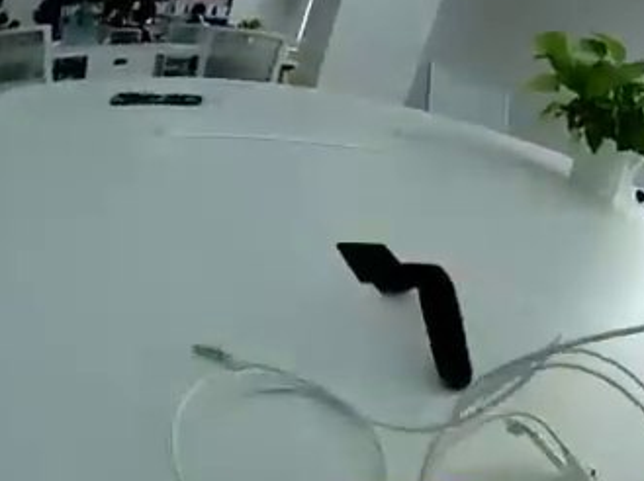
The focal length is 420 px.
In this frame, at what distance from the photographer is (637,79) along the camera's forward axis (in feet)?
2.117

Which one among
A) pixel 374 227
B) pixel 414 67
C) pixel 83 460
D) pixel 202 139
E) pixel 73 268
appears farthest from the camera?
pixel 414 67

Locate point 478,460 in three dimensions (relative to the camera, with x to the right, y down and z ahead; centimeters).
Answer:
(5.7, 8.2, 13.1)

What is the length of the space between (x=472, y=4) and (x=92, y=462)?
12.547 ft

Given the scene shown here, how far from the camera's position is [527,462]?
0.131 metres

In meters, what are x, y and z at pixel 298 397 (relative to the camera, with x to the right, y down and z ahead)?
(-0.010, 0.059, 0.149)

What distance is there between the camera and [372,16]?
243.0 centimetres

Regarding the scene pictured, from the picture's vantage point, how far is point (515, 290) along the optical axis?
258 mm

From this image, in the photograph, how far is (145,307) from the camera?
0.179 metres

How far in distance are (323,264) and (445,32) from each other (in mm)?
3795

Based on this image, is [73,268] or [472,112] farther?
[472,112]

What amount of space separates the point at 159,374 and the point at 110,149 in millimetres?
296

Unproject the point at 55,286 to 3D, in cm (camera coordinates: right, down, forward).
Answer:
(-13.8, 1.6, 17.9)

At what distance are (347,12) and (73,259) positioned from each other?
8.664ft

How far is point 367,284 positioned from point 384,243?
5.8 centimetres

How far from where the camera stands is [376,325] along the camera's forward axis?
198 mm

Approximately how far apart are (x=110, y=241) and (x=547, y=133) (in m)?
2.723

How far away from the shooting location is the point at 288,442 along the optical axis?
130mm

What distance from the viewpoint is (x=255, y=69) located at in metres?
2.073

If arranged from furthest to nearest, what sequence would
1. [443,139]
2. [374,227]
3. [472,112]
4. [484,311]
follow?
1. [472,112]
2. [443,139]
3. [374,227]
4. [484,311]

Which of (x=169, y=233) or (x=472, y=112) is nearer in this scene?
(x=169, y=233)

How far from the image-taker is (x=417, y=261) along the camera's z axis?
267 mm

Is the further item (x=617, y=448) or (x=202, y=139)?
(x=202, y=139)
